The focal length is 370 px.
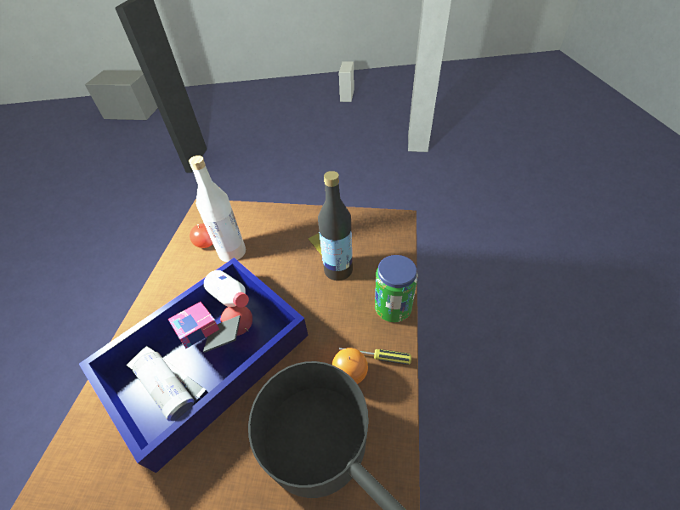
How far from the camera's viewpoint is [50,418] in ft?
4.842

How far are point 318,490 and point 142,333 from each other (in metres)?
0.499

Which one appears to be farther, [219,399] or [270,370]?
[270,370]

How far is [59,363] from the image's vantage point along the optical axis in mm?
1636

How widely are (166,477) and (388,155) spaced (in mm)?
2314

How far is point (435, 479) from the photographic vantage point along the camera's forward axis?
4.191 ft

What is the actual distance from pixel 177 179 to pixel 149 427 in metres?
2.119

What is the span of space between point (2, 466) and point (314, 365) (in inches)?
59.39

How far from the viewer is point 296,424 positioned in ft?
2.332

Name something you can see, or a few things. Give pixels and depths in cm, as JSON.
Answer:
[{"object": "box", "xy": [194, 325], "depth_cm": 76.3}, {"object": "tile", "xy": [223, 334], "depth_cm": 76.3}, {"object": "screwdriver", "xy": [390, 356], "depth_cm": 77.6}, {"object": "bottle", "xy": [335, 231], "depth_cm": 81.0}]

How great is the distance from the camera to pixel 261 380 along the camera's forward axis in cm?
77.7

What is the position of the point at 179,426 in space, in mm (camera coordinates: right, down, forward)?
(-284, 304, 650)

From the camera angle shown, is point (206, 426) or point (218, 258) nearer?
point (206, 426)

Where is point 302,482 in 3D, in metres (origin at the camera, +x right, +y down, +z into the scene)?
(-0.067, 0.401, 0.646)

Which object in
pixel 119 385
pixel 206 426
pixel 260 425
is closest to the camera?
pixel 260 425

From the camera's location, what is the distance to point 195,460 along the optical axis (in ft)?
2.233

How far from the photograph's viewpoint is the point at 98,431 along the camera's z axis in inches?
28.44

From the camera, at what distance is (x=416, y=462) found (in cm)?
66.2
